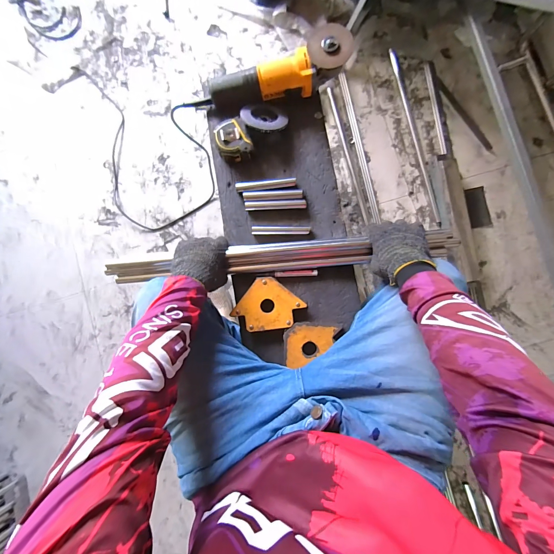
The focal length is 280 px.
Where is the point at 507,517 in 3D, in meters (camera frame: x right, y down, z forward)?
(0.176, 0.183, 0.213)

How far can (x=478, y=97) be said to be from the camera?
976 mm

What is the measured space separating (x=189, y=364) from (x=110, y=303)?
69.8 cm

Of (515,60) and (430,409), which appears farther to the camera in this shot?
(515,60)

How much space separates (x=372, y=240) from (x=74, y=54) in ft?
4.259

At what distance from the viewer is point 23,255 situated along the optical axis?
3.307ft

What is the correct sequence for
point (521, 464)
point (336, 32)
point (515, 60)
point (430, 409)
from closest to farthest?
point (521, 464), point (430, 409), point (336, 32), point (515, 60)

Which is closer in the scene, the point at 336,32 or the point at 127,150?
the point at 336,32

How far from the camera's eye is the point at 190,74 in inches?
40.34

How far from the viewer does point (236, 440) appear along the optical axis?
0.413m

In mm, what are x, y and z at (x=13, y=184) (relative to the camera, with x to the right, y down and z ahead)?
(-962, -338, 1018)

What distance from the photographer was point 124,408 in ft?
0.924

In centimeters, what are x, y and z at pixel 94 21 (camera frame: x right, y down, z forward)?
(-68.0, -95.4, 104.0)

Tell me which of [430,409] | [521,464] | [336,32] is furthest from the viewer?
[336,32]

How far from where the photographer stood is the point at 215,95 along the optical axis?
558mm

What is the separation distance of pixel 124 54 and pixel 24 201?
2.137 ft

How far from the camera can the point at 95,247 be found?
1003 mm

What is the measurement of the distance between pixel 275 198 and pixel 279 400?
380 mm

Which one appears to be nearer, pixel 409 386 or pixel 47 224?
pixel 409 386

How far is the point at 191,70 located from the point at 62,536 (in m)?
1.262

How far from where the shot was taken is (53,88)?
1.022 meters

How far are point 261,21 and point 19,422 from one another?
1.650 m

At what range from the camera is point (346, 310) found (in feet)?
1.848
